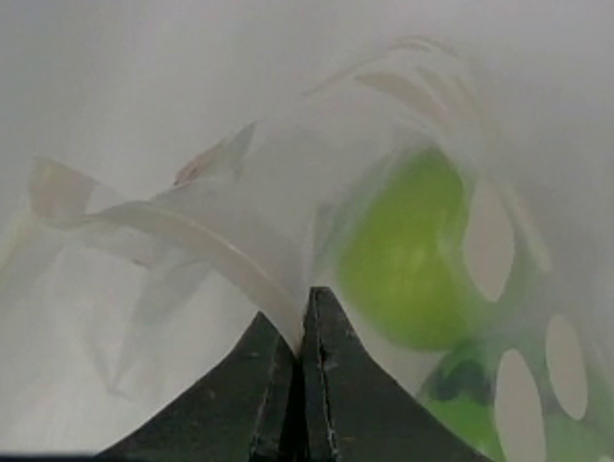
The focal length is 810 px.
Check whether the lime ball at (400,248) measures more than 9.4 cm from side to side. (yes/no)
No
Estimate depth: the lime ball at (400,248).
35.9 cm
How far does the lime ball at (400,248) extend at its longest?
7.9 cm
